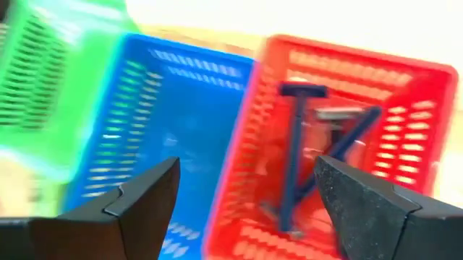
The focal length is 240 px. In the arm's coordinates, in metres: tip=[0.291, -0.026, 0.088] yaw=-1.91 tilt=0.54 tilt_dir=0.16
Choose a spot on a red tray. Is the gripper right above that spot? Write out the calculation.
Red tray: pixel (405, 95)
Spot straight below the gripper: (273, 164)
Offset right in the picture ≈ 0.095 m
Offset up in the picture ≈ 0.050 m
Picture right, in the arm's axes = (cos(yaw), sin(yaw)) = (cos(-1.91), sin(-1.91)) = (-0.333, -0.943)
Picture up, in the arm's axes = (-sin(yaw), cos(yaw)) = (0.943, -0.333)
Move = offset right × picture right + offset up × picture up = 0.095 × (-0.333, -0.943) + 0.050 × (0.943, -0.333) = (0.016, -0.106) m
Goal = tip + move = (0.291, -0.026) + (0.016, -0.106) = (0.307, -0.132) m
Length of the move = √(0.016² + (-0.106)²) = 0.107 m
Lined up (within 0.02 m)? 0.107 ≥ 0.02, so no
